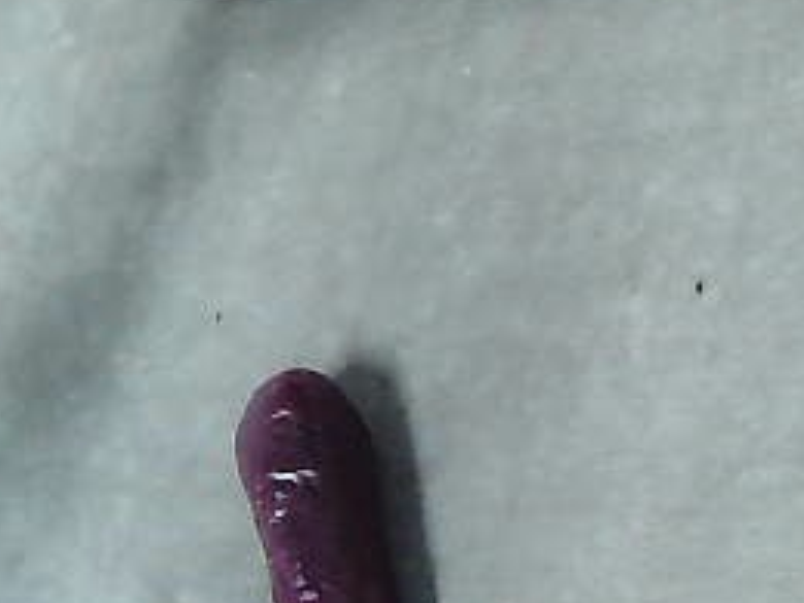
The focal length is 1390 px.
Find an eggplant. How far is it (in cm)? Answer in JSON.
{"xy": [304, 453], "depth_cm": 46.8}
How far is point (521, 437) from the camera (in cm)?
46.9
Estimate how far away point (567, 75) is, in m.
0.509
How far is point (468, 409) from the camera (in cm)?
48.5
